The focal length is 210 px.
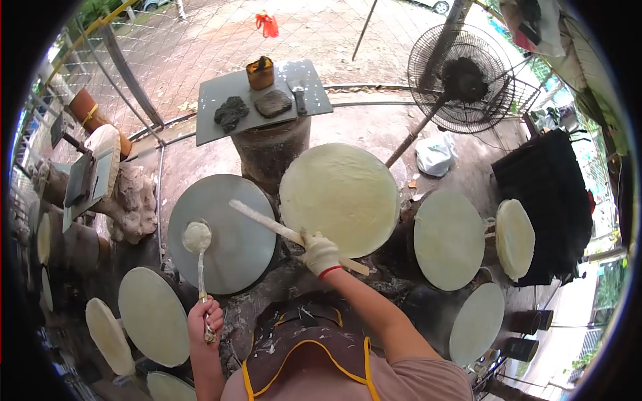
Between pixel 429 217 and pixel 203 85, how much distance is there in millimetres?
1020

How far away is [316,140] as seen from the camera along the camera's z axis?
169.6cm

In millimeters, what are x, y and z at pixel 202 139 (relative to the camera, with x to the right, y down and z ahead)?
(-394, -211, 564)

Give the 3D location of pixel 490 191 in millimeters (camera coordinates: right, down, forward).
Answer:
(1978, -147, 1824)

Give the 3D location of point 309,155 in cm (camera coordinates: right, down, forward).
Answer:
(-4.3, -16.3, 67.9)

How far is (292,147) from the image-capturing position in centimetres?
78.8

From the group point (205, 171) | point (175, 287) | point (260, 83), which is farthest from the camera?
point (205, 171)

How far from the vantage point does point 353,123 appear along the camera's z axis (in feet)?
5.80

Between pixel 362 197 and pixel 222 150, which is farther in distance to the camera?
pixel 222 150

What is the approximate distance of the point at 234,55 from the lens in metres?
2.21

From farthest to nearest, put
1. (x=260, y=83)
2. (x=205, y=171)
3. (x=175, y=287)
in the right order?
(x=205, y=171)
(x=260, y=83)
(x=175, y=287)

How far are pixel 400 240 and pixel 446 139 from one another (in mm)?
1355

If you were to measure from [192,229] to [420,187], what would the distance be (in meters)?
1.73

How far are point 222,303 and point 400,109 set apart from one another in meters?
2.31

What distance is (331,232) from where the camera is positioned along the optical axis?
24.52 inches

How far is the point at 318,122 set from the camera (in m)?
1.71

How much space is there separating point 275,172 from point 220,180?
0.32 metres

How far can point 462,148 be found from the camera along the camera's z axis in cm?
190.3

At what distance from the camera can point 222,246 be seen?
0.57m

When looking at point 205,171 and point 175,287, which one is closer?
point 175,287

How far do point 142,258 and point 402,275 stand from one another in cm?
173.4

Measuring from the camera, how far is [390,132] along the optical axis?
1.77 m

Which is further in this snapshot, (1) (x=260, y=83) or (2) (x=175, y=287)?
(1) (x=260, y=83)
